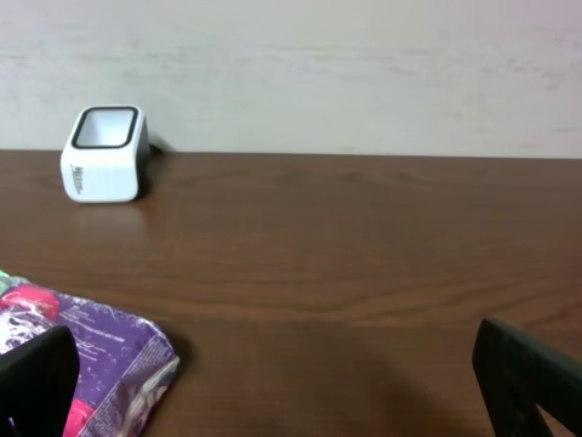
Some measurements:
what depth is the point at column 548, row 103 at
Somewhere near 22.7 in.

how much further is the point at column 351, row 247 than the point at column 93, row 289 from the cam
That's about 2.6 in.

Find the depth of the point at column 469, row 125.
Its depth is about 23.2 in.

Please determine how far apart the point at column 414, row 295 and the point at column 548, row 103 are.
Estimated: 16.3 in.

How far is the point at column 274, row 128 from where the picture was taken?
The depth is 23.1 in.

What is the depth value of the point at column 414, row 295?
Roughly 13.7 in.

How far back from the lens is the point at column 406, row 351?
It's about 11.7 in away.

